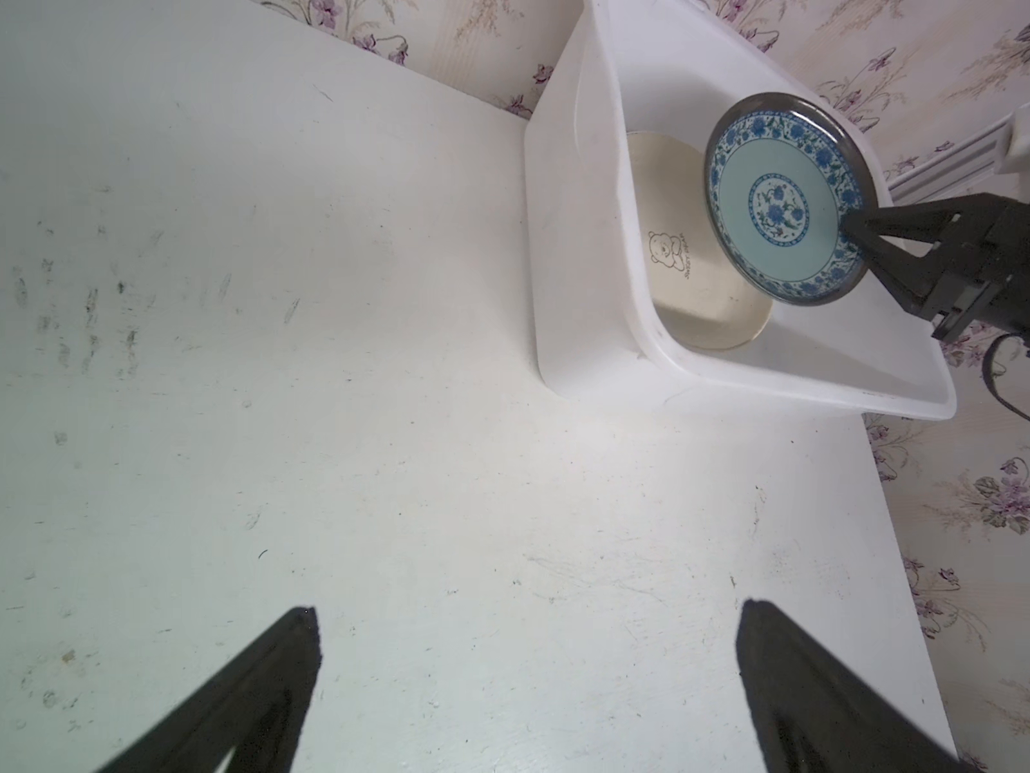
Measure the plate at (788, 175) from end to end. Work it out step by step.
True size ≈ 14.9 cm
Edge pixels: (790, 95), (790, 303)
Size in the image = 303 − 95 = 208 px
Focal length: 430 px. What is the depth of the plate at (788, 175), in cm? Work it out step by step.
Distance = focal length × true size / size in the image = 430 × 14.9 / 208 = 30.8 cm
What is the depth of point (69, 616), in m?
0.195
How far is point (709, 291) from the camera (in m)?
0.392
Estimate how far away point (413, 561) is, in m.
0.272
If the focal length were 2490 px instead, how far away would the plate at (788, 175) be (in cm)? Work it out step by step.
Distance = focal length × true size / size in the image = 2490 × 14.9 / 208 = 178.4 cm
